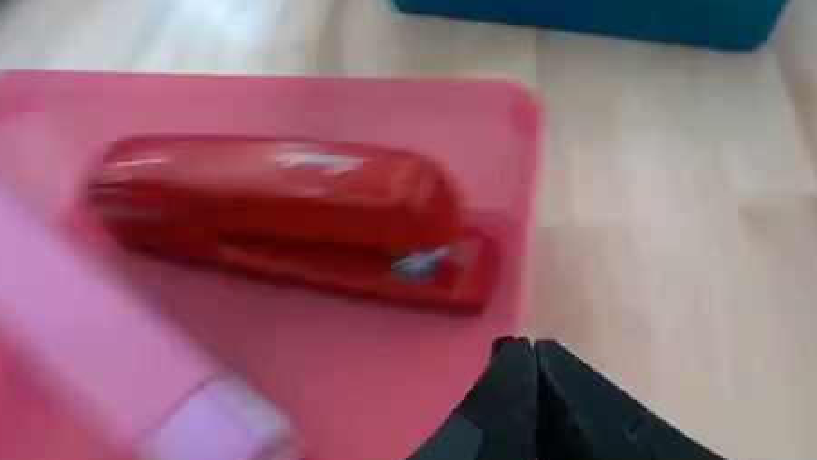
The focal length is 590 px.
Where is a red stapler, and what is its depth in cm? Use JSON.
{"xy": [291, 219], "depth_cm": 22.1}
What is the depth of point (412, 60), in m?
0.348
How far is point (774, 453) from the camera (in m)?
0.198
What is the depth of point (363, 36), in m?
0.366
